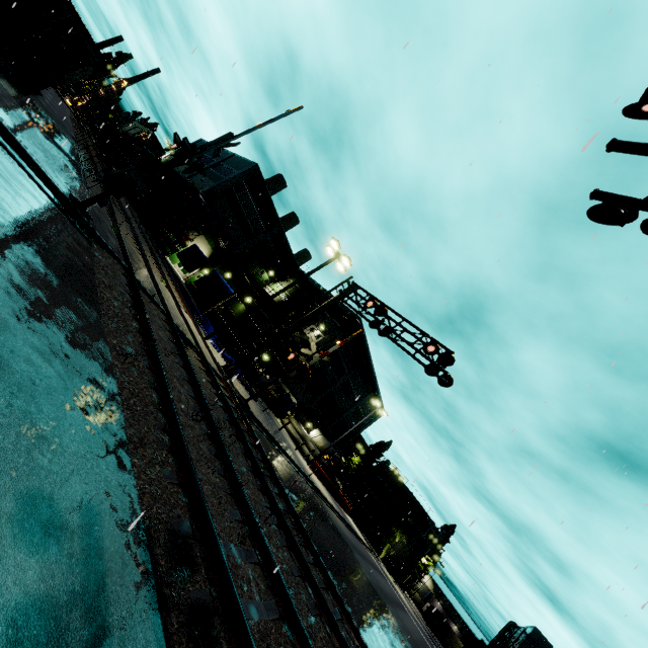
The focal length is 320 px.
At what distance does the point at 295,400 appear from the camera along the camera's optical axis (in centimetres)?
3834

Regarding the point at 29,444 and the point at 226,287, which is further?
the point at 226,287

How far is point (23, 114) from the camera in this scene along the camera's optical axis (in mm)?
10625

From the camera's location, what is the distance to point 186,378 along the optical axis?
9055 millimetres

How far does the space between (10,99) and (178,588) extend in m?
14.6

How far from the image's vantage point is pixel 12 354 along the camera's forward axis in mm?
3385

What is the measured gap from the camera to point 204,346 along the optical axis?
16.1 metres

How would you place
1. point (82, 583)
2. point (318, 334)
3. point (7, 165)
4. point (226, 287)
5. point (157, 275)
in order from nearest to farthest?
point (82, 583)
point (7, 165)
point (157, 275)
point (226, 287)
point (318, 334)

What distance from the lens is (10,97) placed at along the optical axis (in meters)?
10.4

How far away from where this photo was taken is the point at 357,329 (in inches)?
1522

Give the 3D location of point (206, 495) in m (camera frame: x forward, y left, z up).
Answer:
(5.45, 1.99, -2.89)

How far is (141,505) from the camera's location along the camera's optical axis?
12.5ft

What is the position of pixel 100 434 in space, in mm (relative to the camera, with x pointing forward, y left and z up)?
(3938, 2713, -1347)

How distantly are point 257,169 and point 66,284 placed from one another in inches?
1522

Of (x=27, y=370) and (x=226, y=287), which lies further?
(x=226, y=287)

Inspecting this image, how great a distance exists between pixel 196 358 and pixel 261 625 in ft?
32.0

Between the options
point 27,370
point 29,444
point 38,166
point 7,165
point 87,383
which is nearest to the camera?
point 29,444

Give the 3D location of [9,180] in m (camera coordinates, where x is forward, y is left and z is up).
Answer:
(6.49, 6.30, 2.87)

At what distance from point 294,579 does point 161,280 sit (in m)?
14.4

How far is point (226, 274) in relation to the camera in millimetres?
39875

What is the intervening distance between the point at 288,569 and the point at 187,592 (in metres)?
4.48

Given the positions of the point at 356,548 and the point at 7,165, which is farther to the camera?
the point at 356,548

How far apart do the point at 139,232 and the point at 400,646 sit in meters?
28.7
